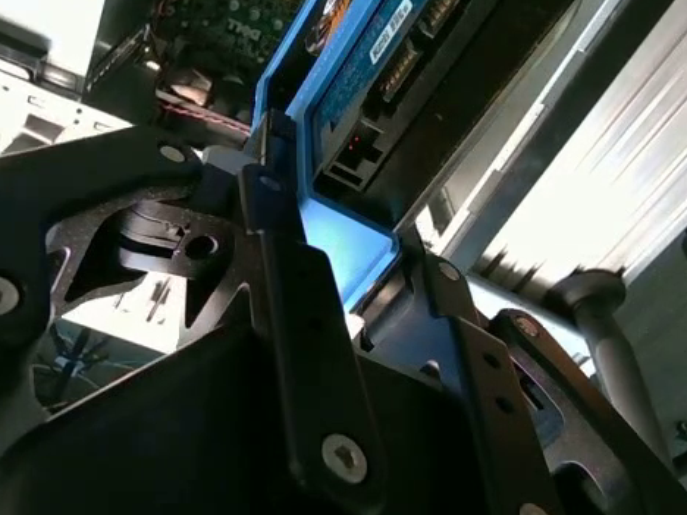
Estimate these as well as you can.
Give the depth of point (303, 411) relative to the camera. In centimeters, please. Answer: 7.0 cm
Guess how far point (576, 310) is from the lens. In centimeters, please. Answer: 61.2 cm
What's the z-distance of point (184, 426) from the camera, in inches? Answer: 2.7 in
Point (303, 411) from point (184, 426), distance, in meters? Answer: 0.014 m
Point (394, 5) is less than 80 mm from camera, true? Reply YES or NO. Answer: NO
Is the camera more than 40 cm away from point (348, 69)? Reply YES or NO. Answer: NO
